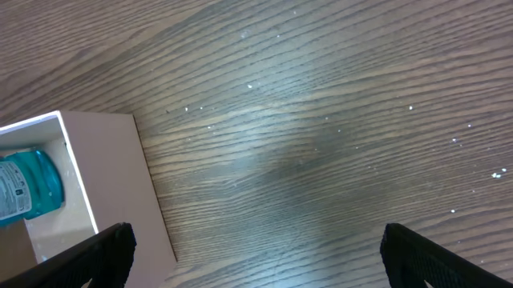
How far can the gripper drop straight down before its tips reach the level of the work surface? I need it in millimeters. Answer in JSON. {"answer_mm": 195}
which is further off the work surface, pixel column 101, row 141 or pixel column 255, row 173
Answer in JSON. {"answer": "pixel column 101, row 141"}
